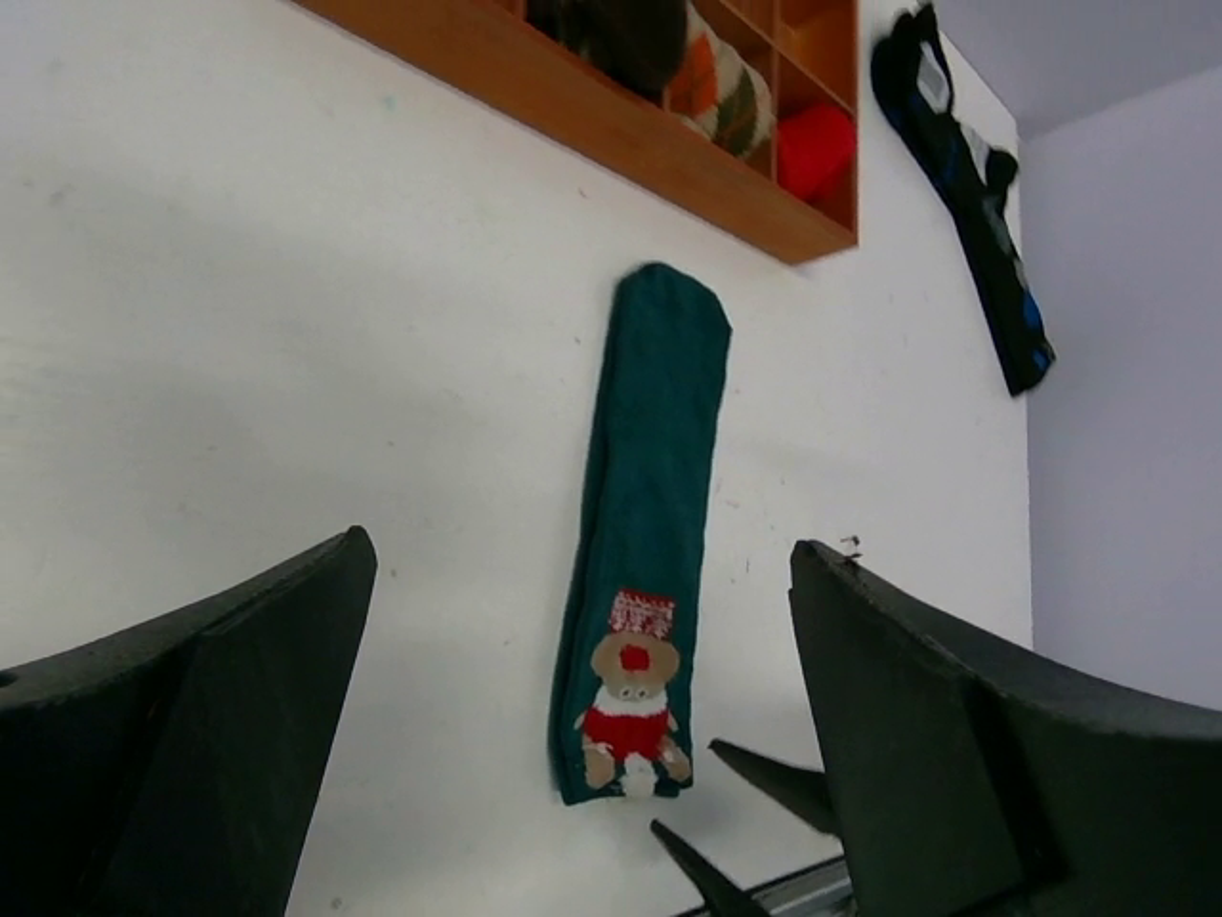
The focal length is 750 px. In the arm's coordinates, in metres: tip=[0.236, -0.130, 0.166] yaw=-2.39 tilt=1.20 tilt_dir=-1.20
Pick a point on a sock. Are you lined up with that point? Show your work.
Sock: at (621, 688)
Spot straight below the gripper: (283, 562)
Offset right in the image ≈ 0.155 m
Offset up in the image ≈ -0.054 m
Image right, in the arm's axes = (cos(yaw), sin(yaw)) = (cos(-2.39), sin(-2.39)) = (-0.731, -0.683)
Image up, in the arm's axes = (-sin(yaw), cos(yaw)) = (0.683, -0.731)
Move = offset right · image right + offset up · image up = 0.155 · (-0.731, -0.683) + (-0.054) · (0.683, -0.731) = (-0.150, -0.066) m
Goal = tip + move = (0.236, -0.130) + (-0.150, -0.066) = (0.086, -0.196) m
Length of the move = √((-0.150)² + (-0.066)²) = 0.164 m
Lined up (within 0.02 m)? 0.164 ≥ 0.02, so no
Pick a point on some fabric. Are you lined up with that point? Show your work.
Fabric: at (718, 94)
Spot straight below the gripper: (283, 562)
Offset right in the image ≈ 0.170 m
Offset up in the image ≈ 0.236 m
Image right, in the arm's axes = (cos(yaw), sin(yaw)) = (cos(-2.39), sin(-2.39)) = (-0.731, -0.683)
Image up, in the arm's axes = (-sin(yaw), cos(yaw)) = (0.683, -0.731)
Move = offset right · image right + offset up · image up = 0.170 · (-0.731, -0.683) + 0.236 · (0.683, -0.731) = (0.037, -0.289) m
Goal = tip + move = (0.236, -0.130) + (0.037, -0.289) = (0.273, -0.419) m
Length of the move = √(0.037² + (-0.289)²) = 0.291 m
Lined up (within 0.02 m)? 0.291 ≥ 0.02, so no
